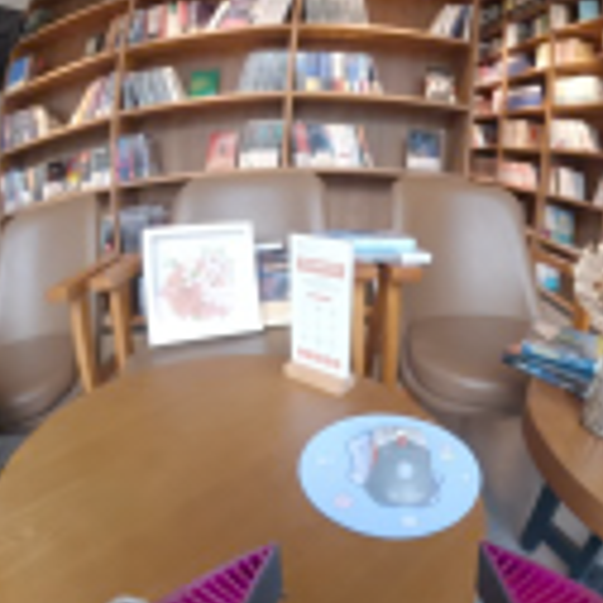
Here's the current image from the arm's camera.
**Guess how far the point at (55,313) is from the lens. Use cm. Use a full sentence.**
Relative to the camera, the point at (55,313) sits at a depth of 114.8 cm.

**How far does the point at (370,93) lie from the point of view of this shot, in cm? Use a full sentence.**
From the viewpoint of this photo, the point at (370,93) is 181.3 cm away.

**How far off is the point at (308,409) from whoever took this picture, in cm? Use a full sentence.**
The point at (308,409) is at a depth of 54.6 cm.

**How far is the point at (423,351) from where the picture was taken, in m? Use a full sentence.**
The depth of the point at (423,351) is 0.938 m.

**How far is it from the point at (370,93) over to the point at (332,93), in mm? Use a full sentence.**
In the real scene, the point at (370,93) and the point at (332,93) are separated by 180 mm, point to point.

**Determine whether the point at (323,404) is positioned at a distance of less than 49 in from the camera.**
Yes

